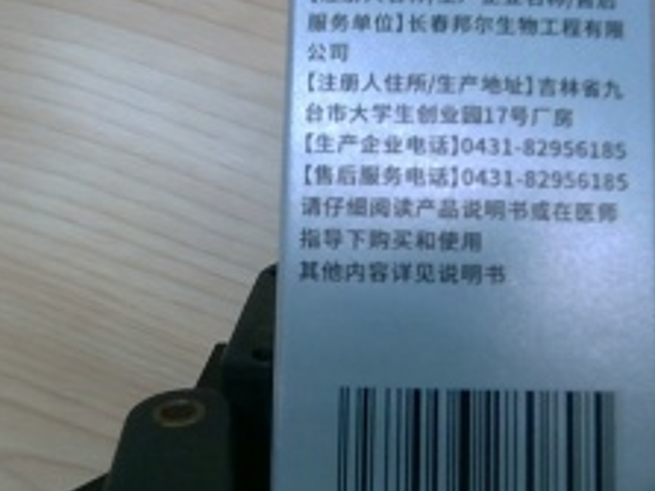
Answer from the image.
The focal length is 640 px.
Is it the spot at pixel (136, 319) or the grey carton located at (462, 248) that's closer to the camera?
The grey carton located at (462, 248)

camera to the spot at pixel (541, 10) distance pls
6.6 centimeters

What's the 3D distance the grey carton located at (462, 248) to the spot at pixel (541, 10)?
2.7 centimeters

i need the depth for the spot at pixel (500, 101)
6.5 centimeters

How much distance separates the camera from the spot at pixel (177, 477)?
6.3 centimeters

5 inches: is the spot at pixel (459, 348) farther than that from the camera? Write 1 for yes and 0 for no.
0

